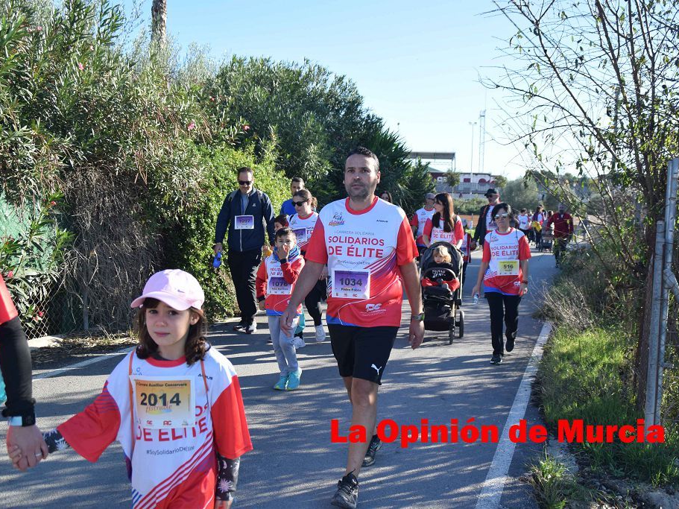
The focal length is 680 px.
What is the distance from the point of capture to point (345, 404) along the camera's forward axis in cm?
629

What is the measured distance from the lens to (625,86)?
17.5ft

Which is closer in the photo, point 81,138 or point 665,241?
point 665,241

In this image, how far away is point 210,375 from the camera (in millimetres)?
2810

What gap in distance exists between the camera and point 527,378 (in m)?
7.35

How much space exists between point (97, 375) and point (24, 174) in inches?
99.3

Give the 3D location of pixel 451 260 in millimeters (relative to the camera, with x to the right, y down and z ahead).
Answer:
(1564, 83, 9440)

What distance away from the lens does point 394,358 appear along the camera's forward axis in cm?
825

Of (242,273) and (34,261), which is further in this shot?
(242,273)

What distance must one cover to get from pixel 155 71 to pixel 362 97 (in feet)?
44.7

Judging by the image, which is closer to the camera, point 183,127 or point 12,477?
point 12,477

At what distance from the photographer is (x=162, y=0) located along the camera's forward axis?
17.3 m

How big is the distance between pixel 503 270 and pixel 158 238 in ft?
17.1

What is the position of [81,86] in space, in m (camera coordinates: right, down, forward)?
(-3.33, -2.17, 8.82)

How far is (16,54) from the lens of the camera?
760 cm

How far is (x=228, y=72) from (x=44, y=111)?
13.0m

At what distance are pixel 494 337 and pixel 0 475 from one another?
18.0ft

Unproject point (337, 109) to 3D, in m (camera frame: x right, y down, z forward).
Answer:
(-0.07, -4.93, 23.08)

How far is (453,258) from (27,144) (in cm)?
559

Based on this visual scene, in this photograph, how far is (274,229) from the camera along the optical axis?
917 centimetres

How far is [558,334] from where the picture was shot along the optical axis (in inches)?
349

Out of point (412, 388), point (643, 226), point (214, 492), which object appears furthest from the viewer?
point (412, 388)

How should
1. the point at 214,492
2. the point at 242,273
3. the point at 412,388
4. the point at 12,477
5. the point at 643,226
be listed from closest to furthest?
the point at 214,492 → the point at 12,477 → the point at 643,226 → the point at 412,388 → the point at 242,273
